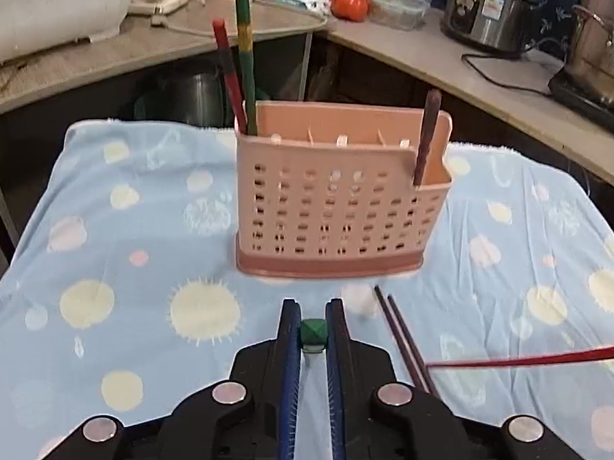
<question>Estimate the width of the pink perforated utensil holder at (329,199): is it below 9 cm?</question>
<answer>No</answer>
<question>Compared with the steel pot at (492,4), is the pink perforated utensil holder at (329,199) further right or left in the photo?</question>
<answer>Left</answer>
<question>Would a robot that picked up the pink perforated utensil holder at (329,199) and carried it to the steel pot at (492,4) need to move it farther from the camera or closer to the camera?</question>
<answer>Farther</answer>
